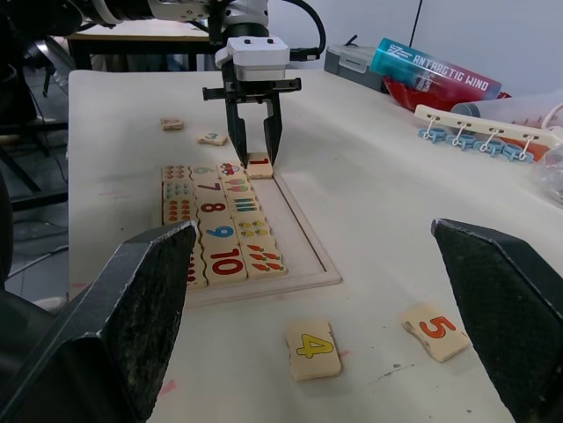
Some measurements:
i need the depth for the spot at pixel (x=416, y=329)
Report lengths in inches.
Answer: About 8.3 inches from the camera.
i need the depth for the spot at pixel (x=510, y=325)
Report lengths in inches.
Answer: About 2.7 inches from the camera.
i need the depth for the spot at pixel (x=555, y=302)
Report lengths in inches.
Answer: About 2.4 inches from the camera.
i need the depth for the spot at pixel (x=311, y=352)
Report lengths in inches.
Answer: About 7.5 inches from the camera.
i need the depth for the spot at pixel (x=319, y=275)
Report lengths in inches.
Answer: About 9.7 inches from the camera.
i need the depth for the spot at pixel (x=84, y=208)
Report lengths in inches.
Answer: About 11.7 inches from the camera.
Depth of the spot at pixel (x=268, y=211) from the viewer, in inches?
Answer: Its depth is about 12.2 inches.
